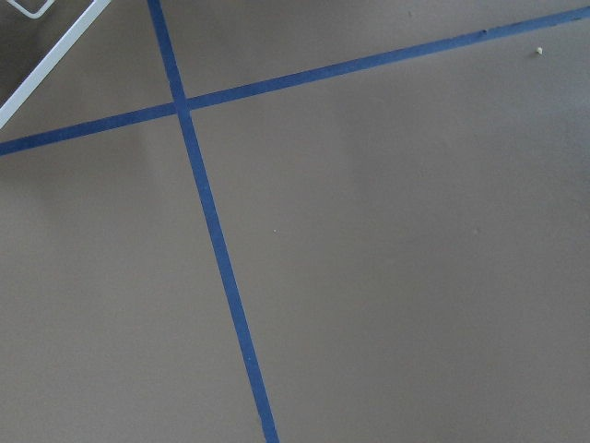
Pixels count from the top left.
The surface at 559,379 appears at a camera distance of 35.5 cm.
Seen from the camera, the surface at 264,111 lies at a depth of 34.7 cm.
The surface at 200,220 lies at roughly 33.7 cm from the camera.
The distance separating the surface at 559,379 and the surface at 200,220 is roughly 32.3 cm.
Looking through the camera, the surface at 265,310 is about 33.7 cm away.
